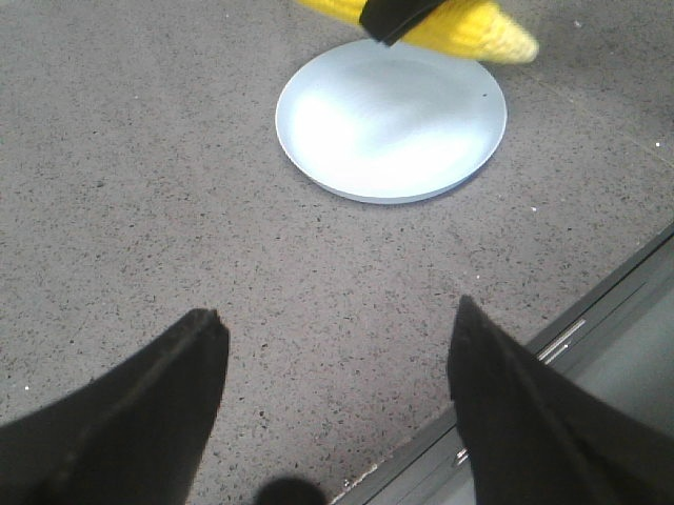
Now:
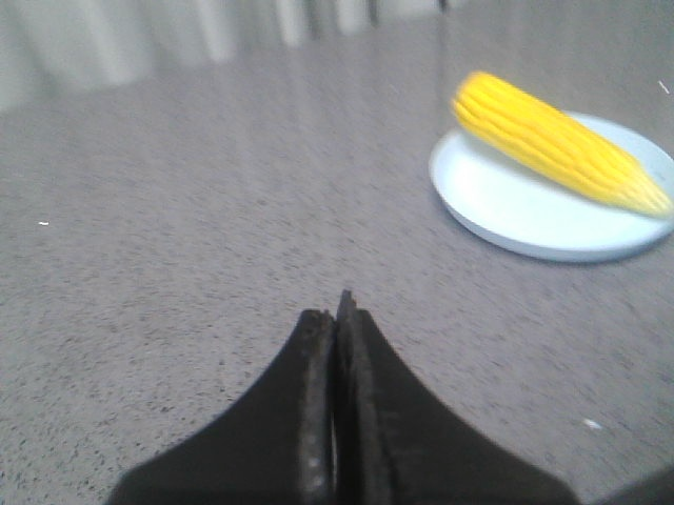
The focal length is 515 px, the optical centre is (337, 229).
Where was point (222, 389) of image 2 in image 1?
hidden
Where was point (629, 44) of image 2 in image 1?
out of view
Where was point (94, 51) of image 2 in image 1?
out of view
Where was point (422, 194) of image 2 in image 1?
[267, 146]
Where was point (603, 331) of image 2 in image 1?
[435, 266]
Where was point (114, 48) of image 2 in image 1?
out of view
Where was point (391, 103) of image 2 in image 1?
[223, 33]
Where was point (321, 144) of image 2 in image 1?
[155, 98]
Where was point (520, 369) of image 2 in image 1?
[368, 319]
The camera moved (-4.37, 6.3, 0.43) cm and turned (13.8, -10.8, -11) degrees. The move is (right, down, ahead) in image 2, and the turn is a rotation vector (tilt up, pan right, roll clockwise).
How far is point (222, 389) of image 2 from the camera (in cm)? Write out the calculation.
Same point in image 1: hidden, so can't triangulate
Estimated depth ≈ 30.5 cm
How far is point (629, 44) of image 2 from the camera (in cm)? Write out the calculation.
Same point in image 1: out of view, so can't triangulate
Estimated depth ≈ 62.3 cm
